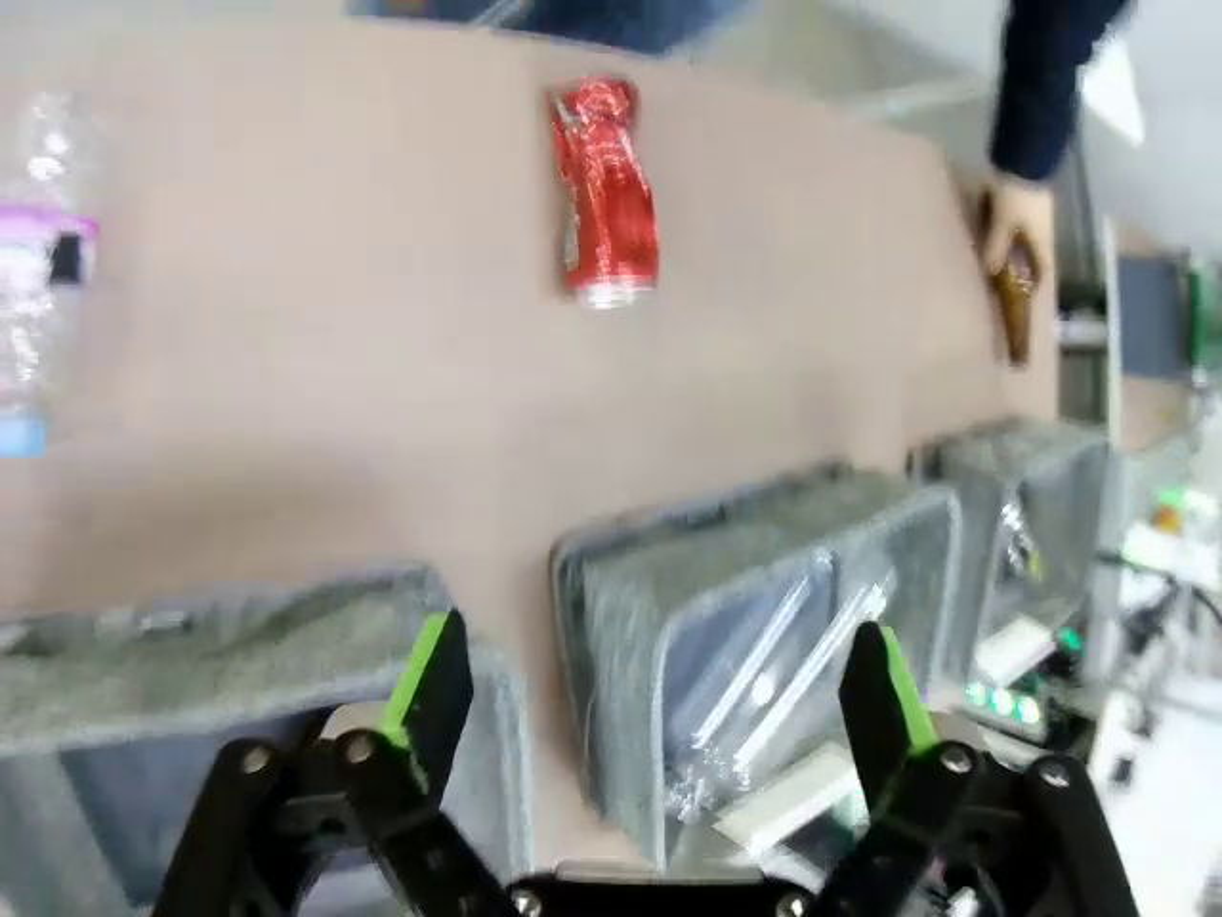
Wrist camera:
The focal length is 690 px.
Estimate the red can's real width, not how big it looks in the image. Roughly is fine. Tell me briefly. 44 mm wide.
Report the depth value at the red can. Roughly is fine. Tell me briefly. About 365 mm.
